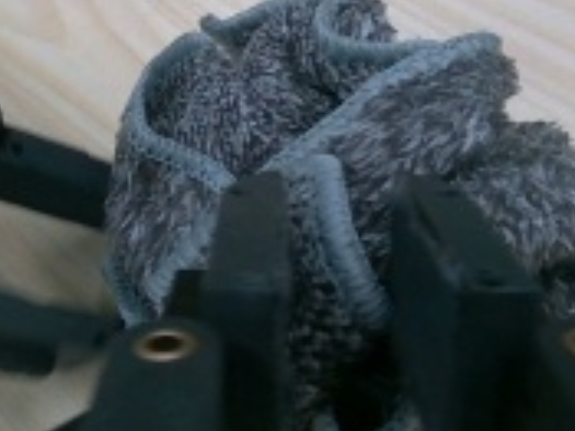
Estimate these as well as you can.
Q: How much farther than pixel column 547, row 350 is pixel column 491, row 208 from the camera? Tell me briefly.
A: 0.033 metres more distance.
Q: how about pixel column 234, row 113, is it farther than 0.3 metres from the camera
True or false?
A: false
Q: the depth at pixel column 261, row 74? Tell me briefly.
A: 0.158 metres from the camera.
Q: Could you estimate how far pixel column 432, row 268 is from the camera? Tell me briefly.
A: Approximately 0.082 metres.
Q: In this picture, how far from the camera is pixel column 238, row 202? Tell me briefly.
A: Looks like 0.094 metres.
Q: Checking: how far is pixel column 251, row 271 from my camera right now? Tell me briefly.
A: 0.076 metres, roughly.
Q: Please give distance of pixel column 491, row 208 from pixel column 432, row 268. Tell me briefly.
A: I'd say 0.025 metres.
